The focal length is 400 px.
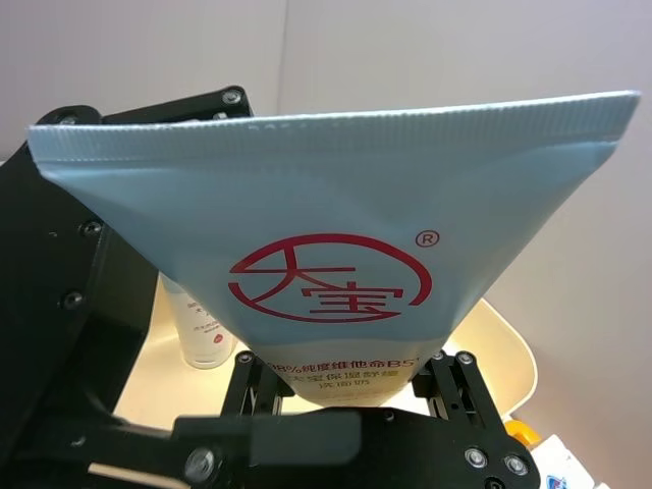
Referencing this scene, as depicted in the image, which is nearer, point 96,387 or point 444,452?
point 96,387

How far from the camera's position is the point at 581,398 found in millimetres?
329

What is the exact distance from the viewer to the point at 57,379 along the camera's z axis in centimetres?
8.2

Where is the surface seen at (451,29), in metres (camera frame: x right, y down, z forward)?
(0.112, -0.194, 0.357)

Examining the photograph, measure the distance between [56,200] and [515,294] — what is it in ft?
1.185

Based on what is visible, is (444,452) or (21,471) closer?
(21,471)

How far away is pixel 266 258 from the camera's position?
6.8cm

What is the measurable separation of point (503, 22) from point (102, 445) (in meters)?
0.368

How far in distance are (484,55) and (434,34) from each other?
0.064 m

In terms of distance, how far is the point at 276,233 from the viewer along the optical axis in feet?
0.205

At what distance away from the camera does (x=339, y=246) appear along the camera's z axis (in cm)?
6.5

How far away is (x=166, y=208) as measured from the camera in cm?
5.8

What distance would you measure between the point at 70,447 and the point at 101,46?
609 mm

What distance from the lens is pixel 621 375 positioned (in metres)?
0.296

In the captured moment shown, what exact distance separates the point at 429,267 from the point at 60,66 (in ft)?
2.080

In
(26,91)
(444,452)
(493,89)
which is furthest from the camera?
(26,91)

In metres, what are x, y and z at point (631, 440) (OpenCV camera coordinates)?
(0.230, 0.149, 0.301)

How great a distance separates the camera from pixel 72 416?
0.258 ft

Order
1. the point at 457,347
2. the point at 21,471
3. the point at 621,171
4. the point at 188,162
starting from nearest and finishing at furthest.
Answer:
the point at 188,162 < the point at 21,471 < the point at 621,171 < the point at 457,347

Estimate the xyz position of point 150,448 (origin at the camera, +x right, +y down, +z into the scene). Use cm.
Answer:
(-3.3, 3.8, 7.3)

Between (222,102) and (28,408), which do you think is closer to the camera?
(28,408)

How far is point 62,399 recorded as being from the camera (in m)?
0.079

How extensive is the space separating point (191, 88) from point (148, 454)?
26.10 inches
